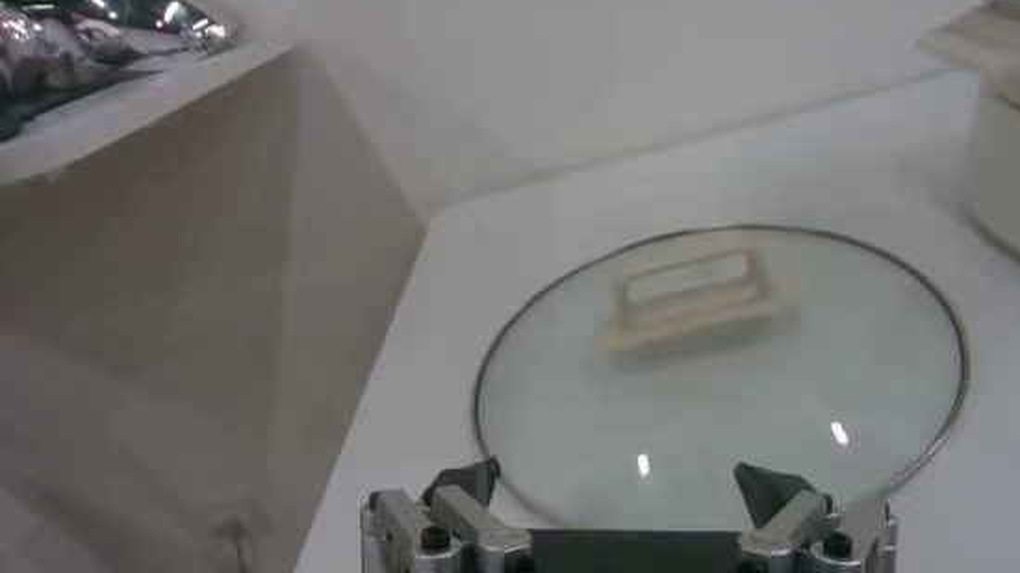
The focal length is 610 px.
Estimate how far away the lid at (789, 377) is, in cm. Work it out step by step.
Actual size ≈ 27.6 cm
Edges: (479, 377), (965, 377)
Size in the image = 965 - 479 = 486 px
Depth = focal length × actual size / size in the image = 610 × 27.6 / 486 = 34.6 cm
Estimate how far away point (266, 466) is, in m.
0.892
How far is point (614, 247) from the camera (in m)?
0.501
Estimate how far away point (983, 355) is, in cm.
31.2
